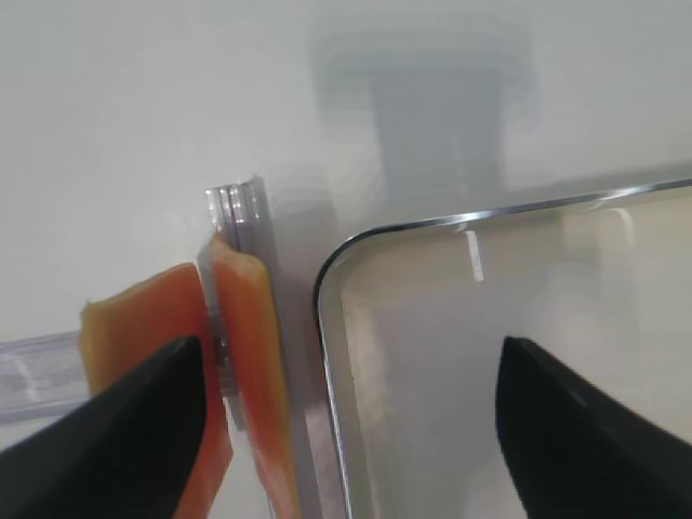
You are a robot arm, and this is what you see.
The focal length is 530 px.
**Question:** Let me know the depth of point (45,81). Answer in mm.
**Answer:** Along the camera's viewing axis, point (45,81) is 204 mm out.

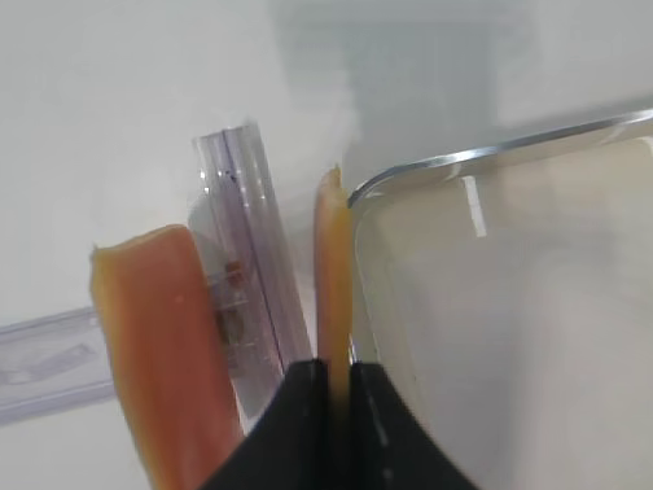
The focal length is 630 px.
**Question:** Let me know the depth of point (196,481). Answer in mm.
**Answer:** Along the camera's viewing axis, point (196,481) is 147 mm out.

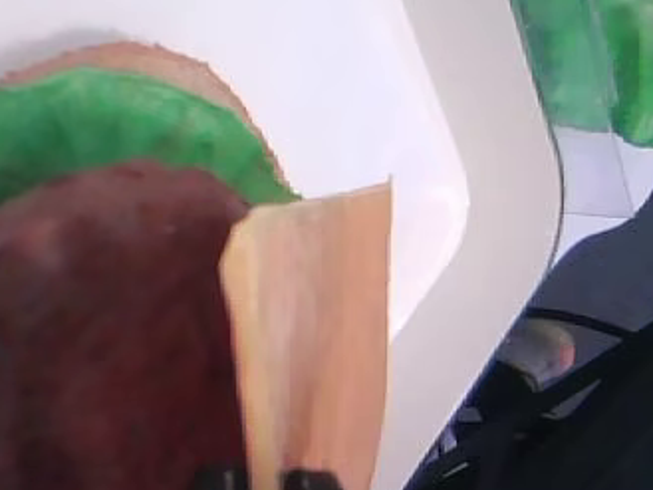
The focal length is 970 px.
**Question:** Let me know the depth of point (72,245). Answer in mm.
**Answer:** Along the camera's viewing axis, point (72,245) is 133 mm out.

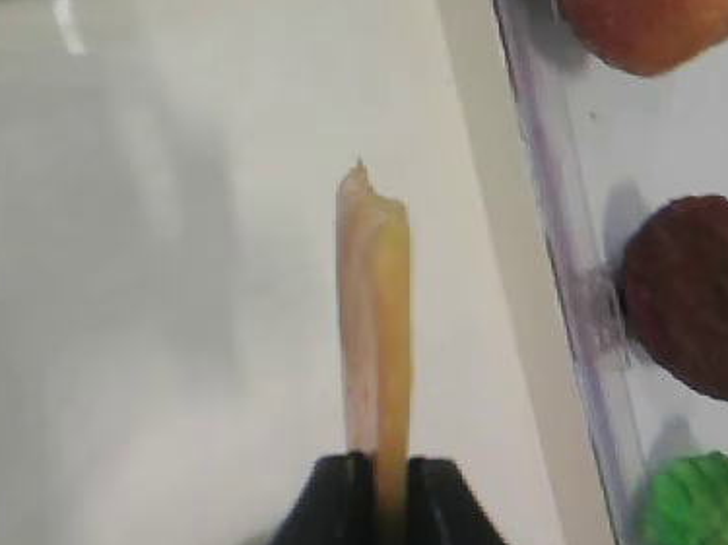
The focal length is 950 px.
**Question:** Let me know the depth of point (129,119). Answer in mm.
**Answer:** Along the camera's viewing axis, point (129,119) is 326 mm out.

